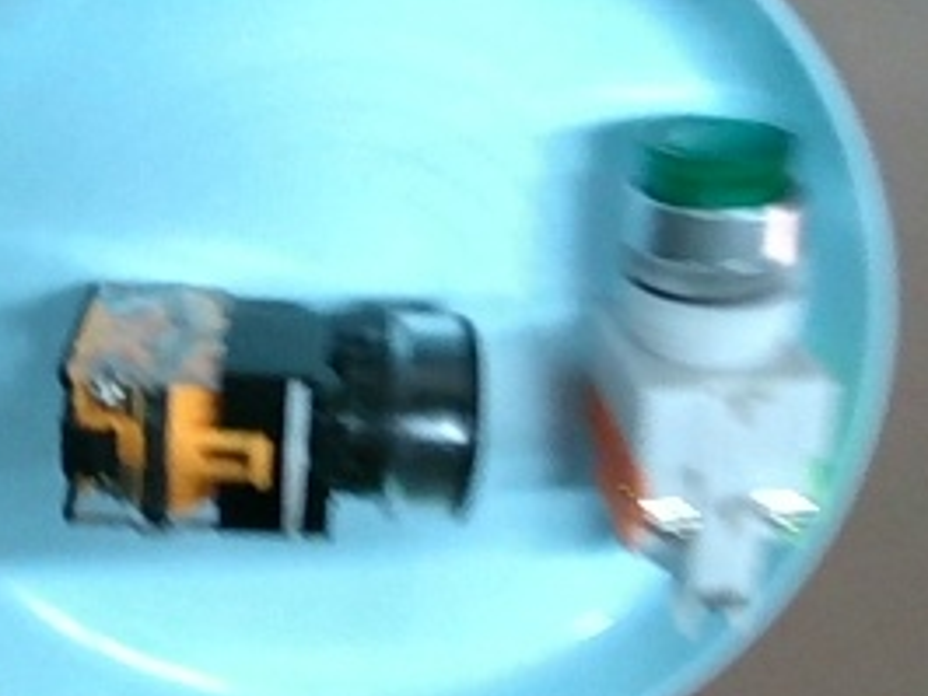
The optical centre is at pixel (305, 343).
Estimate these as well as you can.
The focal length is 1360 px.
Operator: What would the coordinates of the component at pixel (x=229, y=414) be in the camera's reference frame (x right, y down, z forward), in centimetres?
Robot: -1.2, 1.1, 21.2
